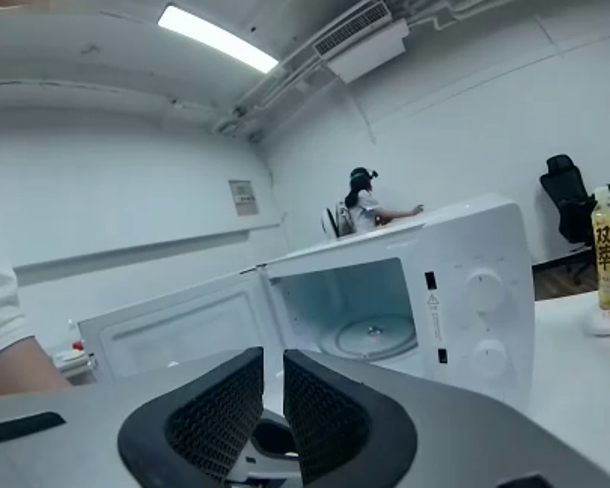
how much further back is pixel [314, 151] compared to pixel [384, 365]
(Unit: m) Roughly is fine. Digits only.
2.8
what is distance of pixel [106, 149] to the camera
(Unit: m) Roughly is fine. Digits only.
1.7
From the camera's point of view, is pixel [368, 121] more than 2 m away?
Yes
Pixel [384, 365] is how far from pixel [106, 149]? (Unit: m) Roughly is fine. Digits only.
2.8
